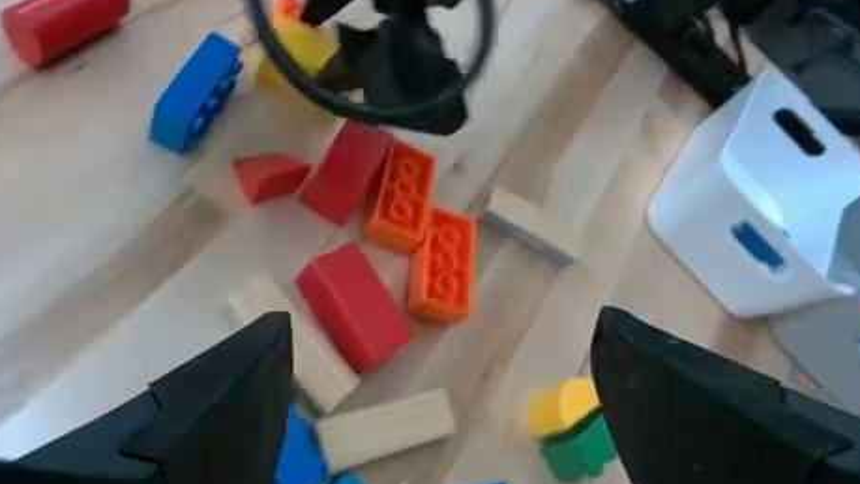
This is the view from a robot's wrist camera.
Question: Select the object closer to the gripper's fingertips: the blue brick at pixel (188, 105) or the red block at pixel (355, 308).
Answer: the red block

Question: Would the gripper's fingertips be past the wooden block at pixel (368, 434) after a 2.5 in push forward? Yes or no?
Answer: no

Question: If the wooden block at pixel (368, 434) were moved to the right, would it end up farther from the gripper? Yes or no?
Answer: no

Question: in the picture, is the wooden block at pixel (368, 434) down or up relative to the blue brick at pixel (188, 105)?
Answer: down

